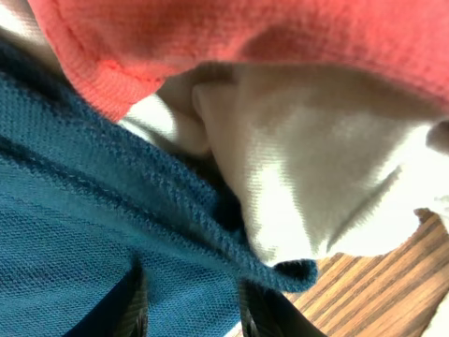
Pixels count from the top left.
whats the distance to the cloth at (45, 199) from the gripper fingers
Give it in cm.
Around 5.1 centimetres, I'd say.
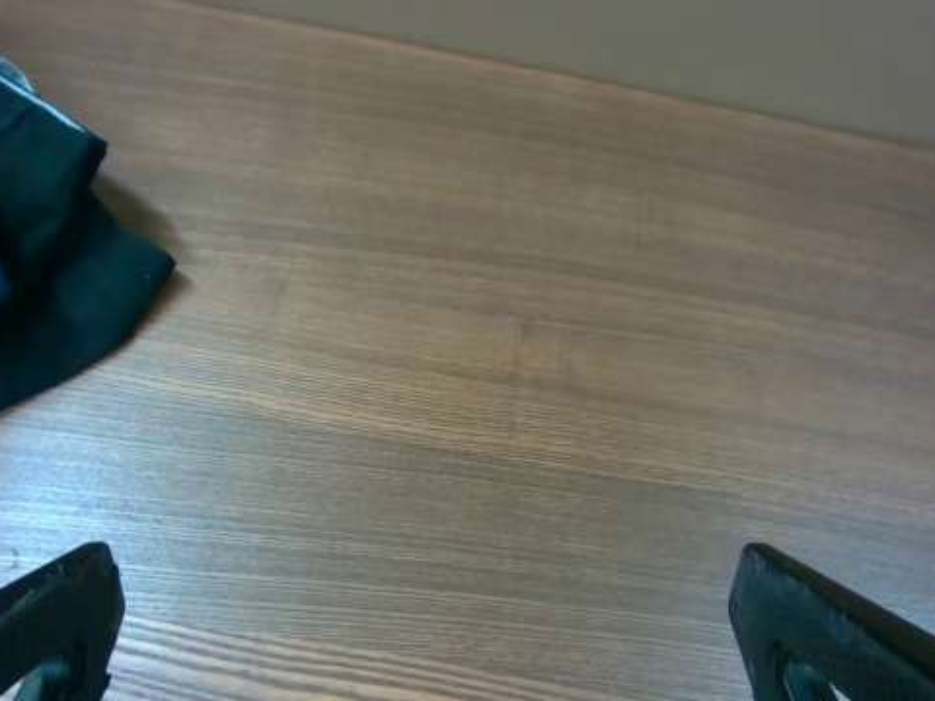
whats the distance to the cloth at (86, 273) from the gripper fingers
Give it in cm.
Around 36.4 centimetres, I'd say.
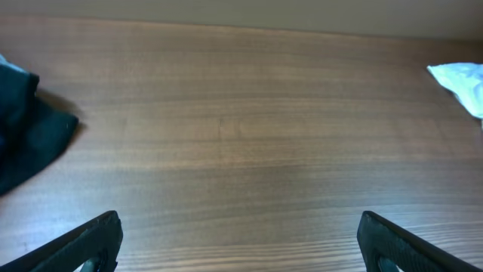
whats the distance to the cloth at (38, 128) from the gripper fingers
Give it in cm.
Around 41.1 centimetres, I'd say.
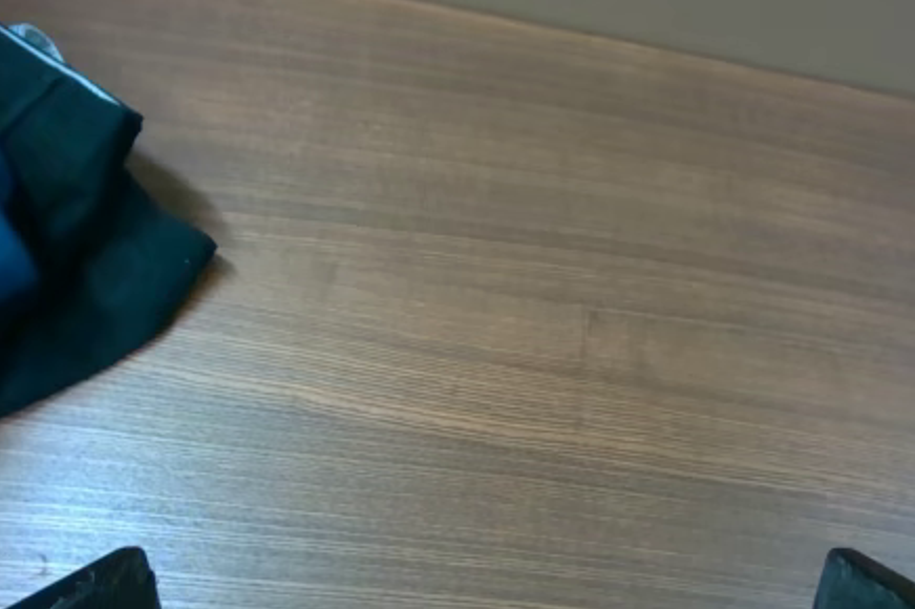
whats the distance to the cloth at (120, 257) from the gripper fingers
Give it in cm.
Around 36.4 centimetres, I'd say.
